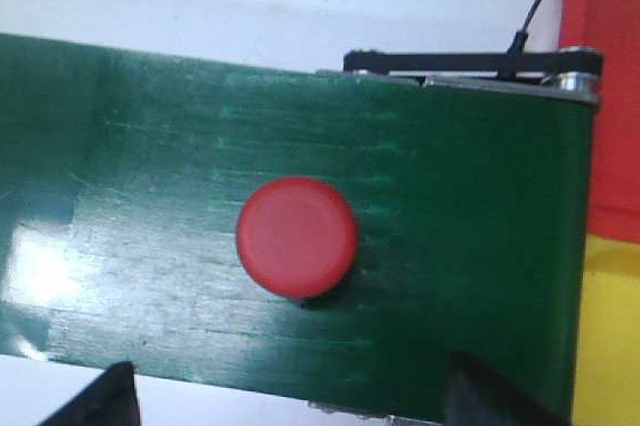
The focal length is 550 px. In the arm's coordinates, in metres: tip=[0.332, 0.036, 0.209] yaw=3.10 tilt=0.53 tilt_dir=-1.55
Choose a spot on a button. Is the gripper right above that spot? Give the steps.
Button: at (295, 223)
Spot straight below the gripper: (312, 372)
Error right in the image ≈ -0.002 m
Error up in the image ≈ 0.049 m
Image right, in the arm's axes = (cos(yaw), sin(yaw)) = (cos(3.10), sin(3.10)) = (-0.999, 0.042)
Image up, in the arm's axes = (-sin(yaw), cos(yaw)) = (-0.042, -0.999)
Move = error right * image right + error up * image up = -0.002 * (-0.999, 0.042) + 0.049 * (-0.042, -0.999) = (0.000, -0.049) m
Target = tip + move = (0.332, 0.036) + (0.000, -0.049) = (0.332, -0.013) m
Length of the move = sqrt(0.000^2 + (-0.049)^2) = 0.049 m
Lined up (within 0.02 m)? 0.049 >= 0.02, so no
